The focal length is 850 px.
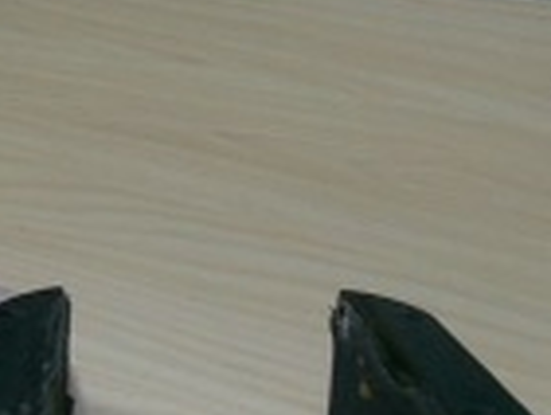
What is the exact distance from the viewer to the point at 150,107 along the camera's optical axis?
46.3 cm

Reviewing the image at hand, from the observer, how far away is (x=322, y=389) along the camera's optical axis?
0.32 m

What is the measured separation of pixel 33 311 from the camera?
94 mm

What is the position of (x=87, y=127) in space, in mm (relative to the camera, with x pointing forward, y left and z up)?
(454, 101, 43)

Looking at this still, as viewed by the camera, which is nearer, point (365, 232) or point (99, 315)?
point (99, 315)

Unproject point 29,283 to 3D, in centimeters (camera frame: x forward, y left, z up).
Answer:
(36.9, 11.0, -3.4)

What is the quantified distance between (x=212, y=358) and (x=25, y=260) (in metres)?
0.11

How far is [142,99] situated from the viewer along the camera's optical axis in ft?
1.54

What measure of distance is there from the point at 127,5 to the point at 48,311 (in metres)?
0.48

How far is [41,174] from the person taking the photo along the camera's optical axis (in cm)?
42.6

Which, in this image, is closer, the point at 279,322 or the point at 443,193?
the point at 279,322

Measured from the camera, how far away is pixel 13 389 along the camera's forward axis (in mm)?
75

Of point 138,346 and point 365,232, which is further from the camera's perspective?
point 365,232

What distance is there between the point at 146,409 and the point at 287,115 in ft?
0.62

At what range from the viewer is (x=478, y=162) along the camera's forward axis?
1.369 ft

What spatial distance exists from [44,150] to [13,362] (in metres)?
0.38

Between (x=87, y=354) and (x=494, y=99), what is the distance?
0.24 m

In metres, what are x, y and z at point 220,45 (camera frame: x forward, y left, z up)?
(0.506, 0.034, 0.093)

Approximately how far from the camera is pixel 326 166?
0.42 meters

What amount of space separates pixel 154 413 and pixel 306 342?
0.220 feet

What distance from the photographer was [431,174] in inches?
16.25
